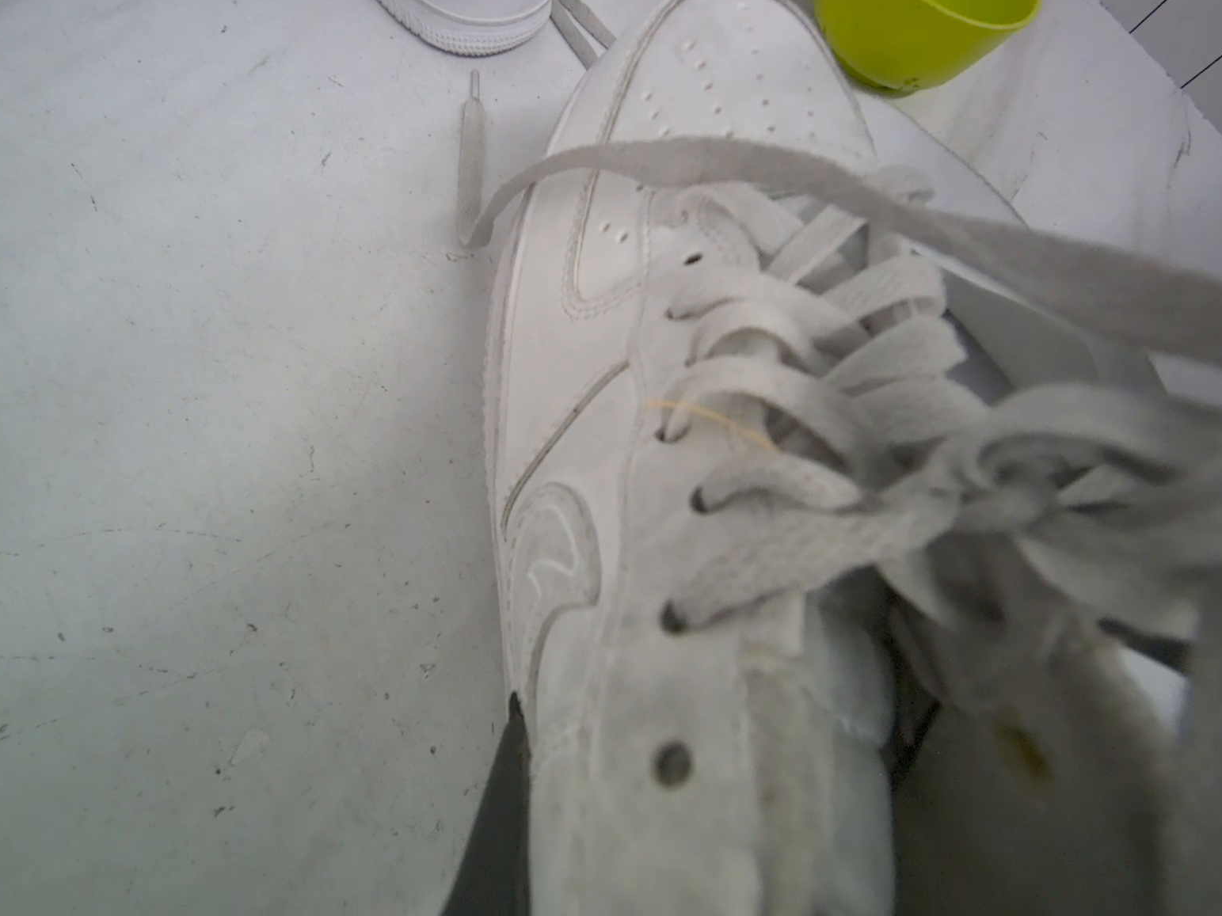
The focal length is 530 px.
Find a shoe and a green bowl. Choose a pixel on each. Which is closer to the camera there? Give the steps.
Shoe: at (472, 10), depth ≈ 21.8 cm
Green bowl: at (911, 23), depth ≈ 25.6 cm
Comparison: 21.8 < 25.6
Closer: shoe
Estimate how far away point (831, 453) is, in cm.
6.7
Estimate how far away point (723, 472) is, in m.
0.07
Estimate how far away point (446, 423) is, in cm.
17.7
